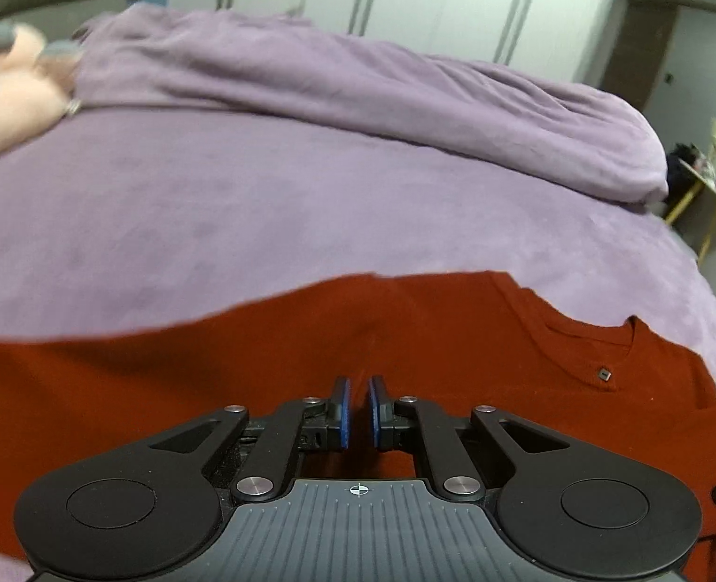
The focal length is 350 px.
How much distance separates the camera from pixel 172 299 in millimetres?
204

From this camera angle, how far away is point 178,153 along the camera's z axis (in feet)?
1.147

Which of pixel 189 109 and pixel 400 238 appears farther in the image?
pixel 189 109

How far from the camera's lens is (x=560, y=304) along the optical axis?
0.938 ft

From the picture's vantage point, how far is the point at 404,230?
316 mm

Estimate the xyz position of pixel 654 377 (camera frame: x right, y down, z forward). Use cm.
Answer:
(26.9, 7.6, 22.6)

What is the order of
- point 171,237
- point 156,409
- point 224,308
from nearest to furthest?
point 156,409 → point 224,308 → point 171,237

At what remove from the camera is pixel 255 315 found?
19.5 cm

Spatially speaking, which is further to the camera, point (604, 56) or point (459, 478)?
point (604, 56)

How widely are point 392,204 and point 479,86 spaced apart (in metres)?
0.477

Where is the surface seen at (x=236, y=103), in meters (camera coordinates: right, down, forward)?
(-0.190, -0.294, 0.470)

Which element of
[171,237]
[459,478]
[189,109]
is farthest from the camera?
[189,109]

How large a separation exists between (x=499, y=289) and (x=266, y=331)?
6.77 inches

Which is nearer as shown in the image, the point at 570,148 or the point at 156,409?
the point at 156,409

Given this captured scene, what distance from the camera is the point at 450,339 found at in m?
0.212

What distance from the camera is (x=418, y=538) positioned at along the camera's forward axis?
4.7 cm

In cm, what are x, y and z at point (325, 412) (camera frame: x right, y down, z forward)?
(-1.0, 3.9, 10.9)

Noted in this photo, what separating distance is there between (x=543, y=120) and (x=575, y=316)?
0.497 metres

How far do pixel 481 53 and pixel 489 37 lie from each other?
11.3 cm

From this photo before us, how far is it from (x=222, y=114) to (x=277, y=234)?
325 millimetres

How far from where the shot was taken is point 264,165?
1.167ft

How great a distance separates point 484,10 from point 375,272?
1.882m

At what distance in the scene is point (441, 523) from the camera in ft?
0.163
